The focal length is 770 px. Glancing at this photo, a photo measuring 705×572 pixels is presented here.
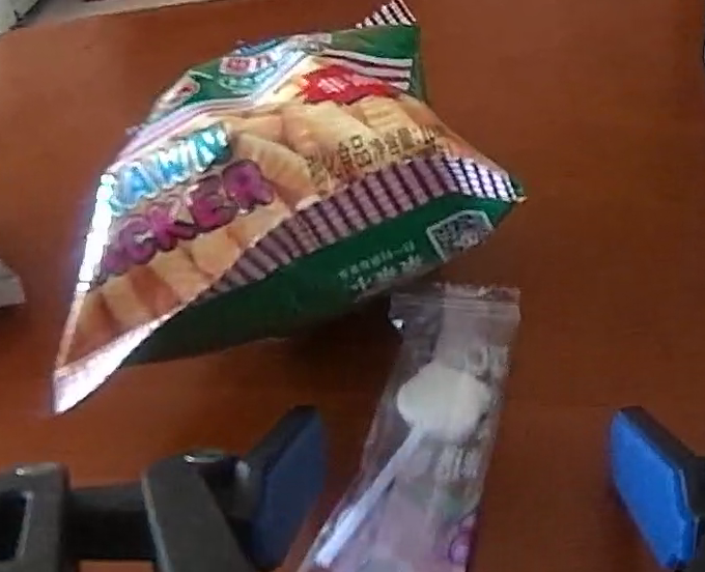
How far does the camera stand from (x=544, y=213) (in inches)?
9.28

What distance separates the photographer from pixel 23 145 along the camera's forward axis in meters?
0.325

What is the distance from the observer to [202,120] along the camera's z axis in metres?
0.175

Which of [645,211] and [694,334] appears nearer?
[694,334]

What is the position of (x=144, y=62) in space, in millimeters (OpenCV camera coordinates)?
(-109, -112, 372)

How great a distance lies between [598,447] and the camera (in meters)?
0.169

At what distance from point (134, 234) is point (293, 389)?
0.188ft

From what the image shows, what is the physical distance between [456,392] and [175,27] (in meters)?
0.306

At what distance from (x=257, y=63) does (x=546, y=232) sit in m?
0.101

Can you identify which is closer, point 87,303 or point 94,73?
point 87,303

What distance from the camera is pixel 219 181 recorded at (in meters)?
0.164

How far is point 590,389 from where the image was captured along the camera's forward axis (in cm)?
18.1

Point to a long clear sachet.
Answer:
(420, 458)

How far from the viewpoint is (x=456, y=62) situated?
32.5cm

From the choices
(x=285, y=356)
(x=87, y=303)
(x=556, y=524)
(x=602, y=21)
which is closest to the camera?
(x=556, y=524)

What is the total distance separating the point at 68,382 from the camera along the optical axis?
17.5cm

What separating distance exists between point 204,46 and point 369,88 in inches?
9.06

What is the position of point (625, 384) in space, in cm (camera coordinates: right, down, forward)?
(6.7, 2.5, 18.0)
